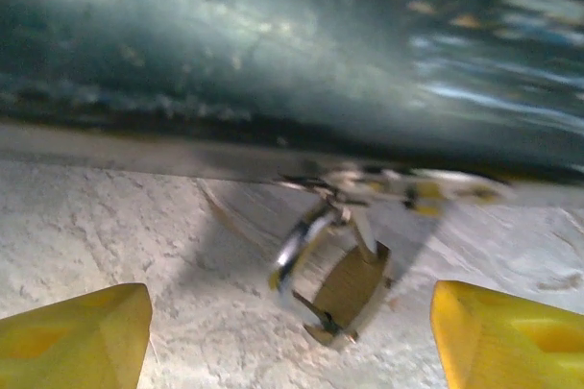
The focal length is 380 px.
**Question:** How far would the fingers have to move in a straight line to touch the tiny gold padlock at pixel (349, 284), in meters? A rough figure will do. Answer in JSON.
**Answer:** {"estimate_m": 0.02}

